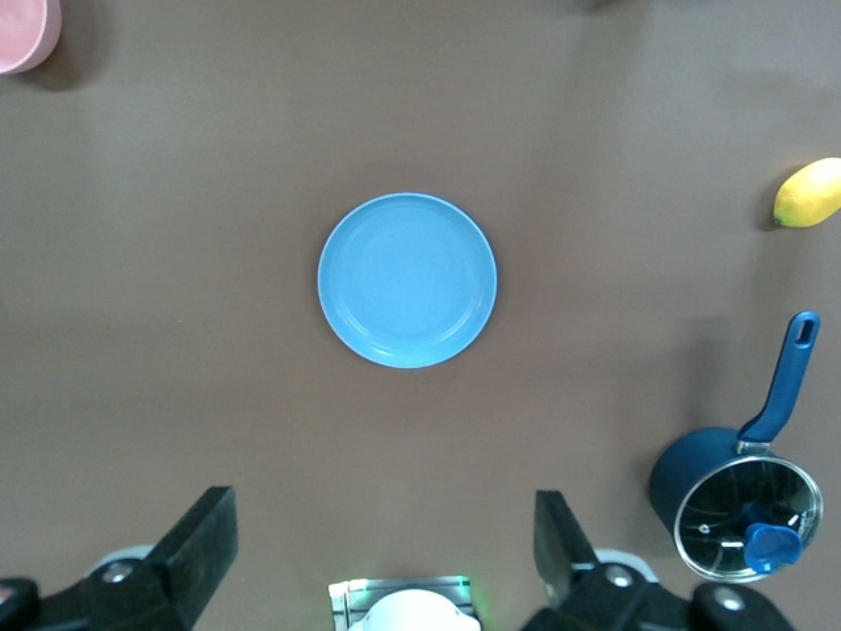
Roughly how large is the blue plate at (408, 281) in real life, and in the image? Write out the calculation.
Physical size ≈ 20.3 cm
Edges: (317, 281), (497, 281)
Size in pixels = 497 − 317 = 180 px
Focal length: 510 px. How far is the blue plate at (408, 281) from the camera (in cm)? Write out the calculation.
Distance from the camera = focal length × physical size ÷ size in pixels = 510 × 20.3 ÷ 180 = 57.5 cm
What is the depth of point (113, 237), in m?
0.569
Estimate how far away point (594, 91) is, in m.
0.539
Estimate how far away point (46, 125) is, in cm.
53.6
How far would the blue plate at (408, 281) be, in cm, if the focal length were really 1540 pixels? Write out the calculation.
Distance from the camera = focal length × physical size ÷ size in pixels = 1540 × 20.3 ÷ 180 = 173.7 cm
